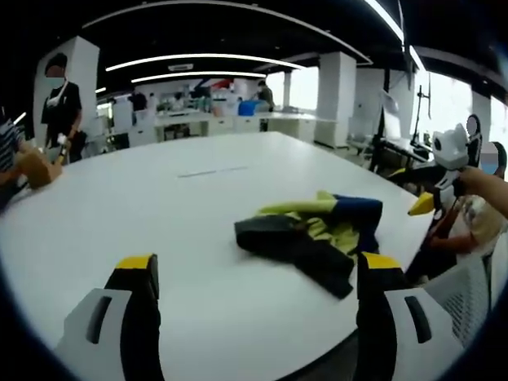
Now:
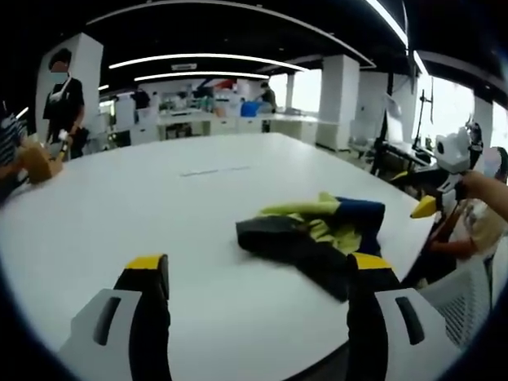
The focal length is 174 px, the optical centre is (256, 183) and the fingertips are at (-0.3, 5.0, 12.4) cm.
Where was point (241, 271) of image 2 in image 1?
[240, 270]
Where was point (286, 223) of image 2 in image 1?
[284, 222]
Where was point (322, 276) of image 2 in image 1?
[320, 274]
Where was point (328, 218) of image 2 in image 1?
[325, 216]
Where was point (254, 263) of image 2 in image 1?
[253, 263]
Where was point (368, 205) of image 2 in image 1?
[365, 202]
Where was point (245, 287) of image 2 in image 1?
[242, 286]
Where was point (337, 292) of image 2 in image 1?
[335, 289]
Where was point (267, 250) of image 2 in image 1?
[265, 250]
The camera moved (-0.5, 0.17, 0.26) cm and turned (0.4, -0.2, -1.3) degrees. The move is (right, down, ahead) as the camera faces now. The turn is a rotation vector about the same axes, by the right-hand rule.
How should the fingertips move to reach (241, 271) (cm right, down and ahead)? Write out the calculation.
In image 1: (240, 270)
Lens distortion: small
Without the rotation = (240, 270) rotated by (-0.4, 0.2, 1.3) degrees = (239, 271)
Disparity in x = 239 - 241 = -2 px, too small to triangulate
Depth ~ 23.7 cm
Right of the camera ~ -2.3 cm
Down from the camera ~ 13.3 cm
Offset = (right, down, depth) - fingertips = (-2.3, 13.3, 23.7) - (-0.3, 5.0, 12.4) = (-2.0, 8.3, 11.3) cm
Is that point where the fingertips would close? no
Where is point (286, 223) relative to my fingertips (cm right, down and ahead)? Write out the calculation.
In image 1: (284, 222)
Lens distortion: small
Without the rotation = (284, 222) rotated by (-0.4, 0.2, 1.3) degrees = (284, 224)
Disparity in x = 284 - 286 = -2 px, too small to triangulate
Depth ~ 27.7 cm
Right of the camera ~ 4.9 cm
Down from the camera ~ 6.6 cm
Offset = (right, down, depth) - fingertips = (4.9, 6.6, 27.7) - (-0.3, 5.0, 12.4) = (5.2, 1.6, 15.3) cm
Is that point where the fingertips would close? no
